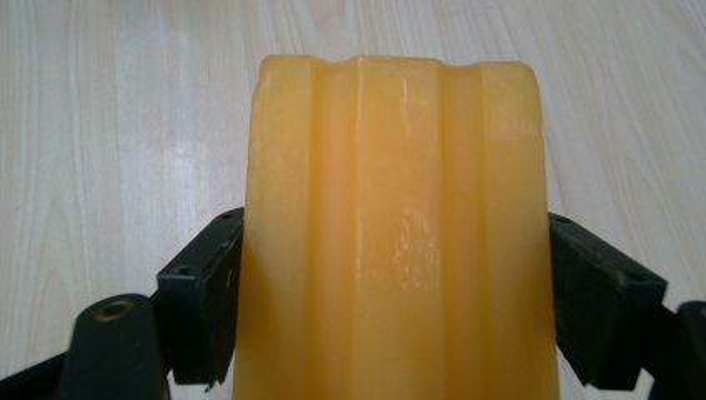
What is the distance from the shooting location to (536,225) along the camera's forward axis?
78 mm

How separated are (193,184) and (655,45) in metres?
0.328

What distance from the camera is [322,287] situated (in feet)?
0.249

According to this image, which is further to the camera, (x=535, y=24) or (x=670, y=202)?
(x=535, y=24)

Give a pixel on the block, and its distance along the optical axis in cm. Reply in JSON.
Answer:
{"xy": [392, 209], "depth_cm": 7.6}

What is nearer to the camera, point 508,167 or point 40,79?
point 508,167

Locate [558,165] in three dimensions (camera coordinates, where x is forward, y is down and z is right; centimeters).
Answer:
(23.1, -2.2, 13.2)

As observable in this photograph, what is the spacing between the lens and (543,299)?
0.252 feet

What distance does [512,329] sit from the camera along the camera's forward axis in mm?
74

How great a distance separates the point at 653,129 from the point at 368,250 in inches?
10.44

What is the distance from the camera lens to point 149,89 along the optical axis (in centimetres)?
22.9

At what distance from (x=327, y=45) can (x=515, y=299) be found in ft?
0.701

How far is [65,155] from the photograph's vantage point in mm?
216

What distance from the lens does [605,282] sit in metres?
0.064

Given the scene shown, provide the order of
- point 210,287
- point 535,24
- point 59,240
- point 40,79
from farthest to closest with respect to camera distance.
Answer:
point 535,24 > point 40,79 > point 59,240 > point 210,287

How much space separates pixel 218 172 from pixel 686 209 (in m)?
0.295

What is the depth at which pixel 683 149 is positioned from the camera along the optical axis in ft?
0.783

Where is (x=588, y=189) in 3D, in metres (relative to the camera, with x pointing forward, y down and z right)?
(0.229, -0.007, 0.150)
